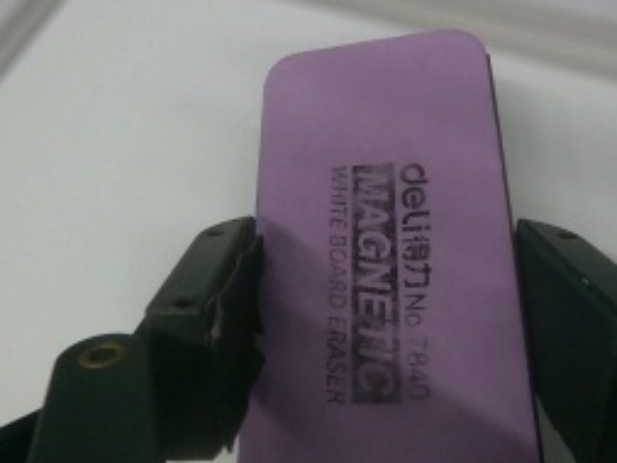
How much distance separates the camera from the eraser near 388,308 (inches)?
3.3in.
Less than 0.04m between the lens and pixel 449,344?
No.
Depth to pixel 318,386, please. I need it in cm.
8.1cm.
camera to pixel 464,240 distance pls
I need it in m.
0.084m.
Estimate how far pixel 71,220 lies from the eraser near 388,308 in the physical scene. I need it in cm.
11.4cm.
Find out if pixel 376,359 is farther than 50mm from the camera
Yes.
